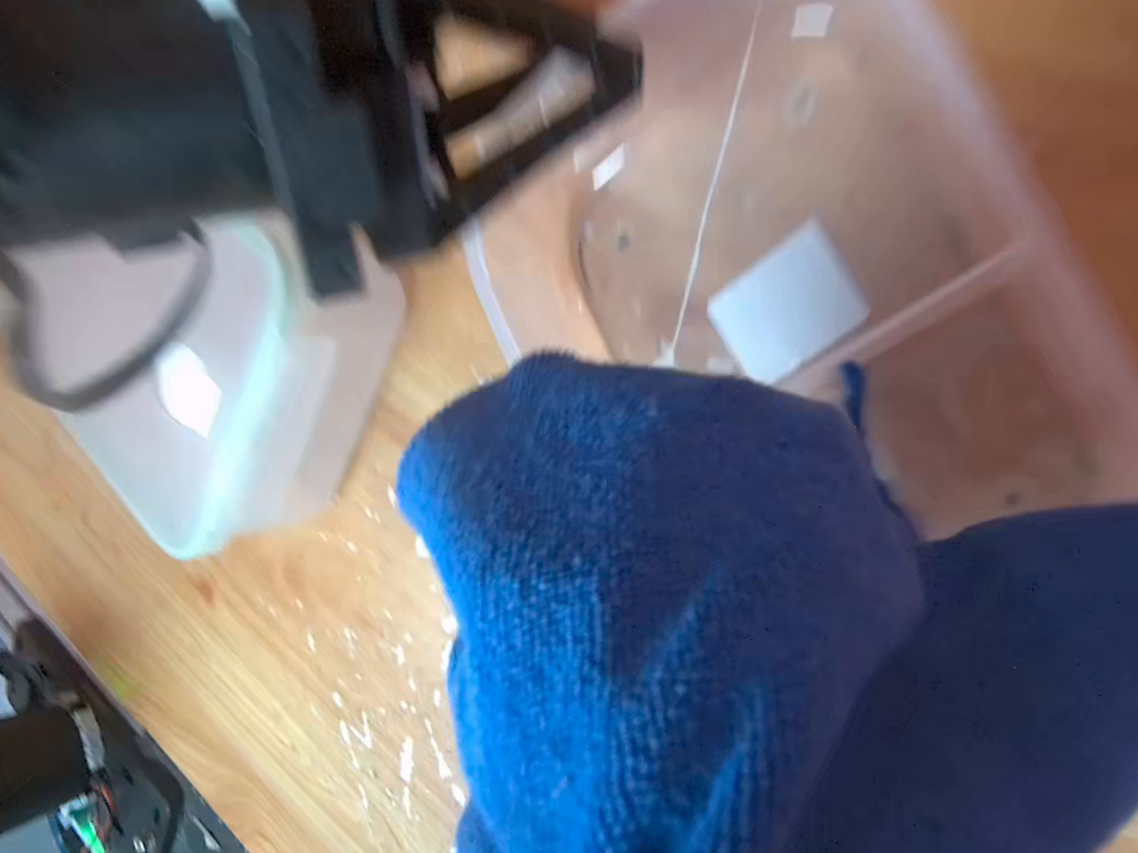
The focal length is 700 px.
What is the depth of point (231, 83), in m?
0.162
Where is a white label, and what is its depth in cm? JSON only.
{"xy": [788, 308], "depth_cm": 23.6}
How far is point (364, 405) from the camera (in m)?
0.318
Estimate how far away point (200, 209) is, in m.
0.179
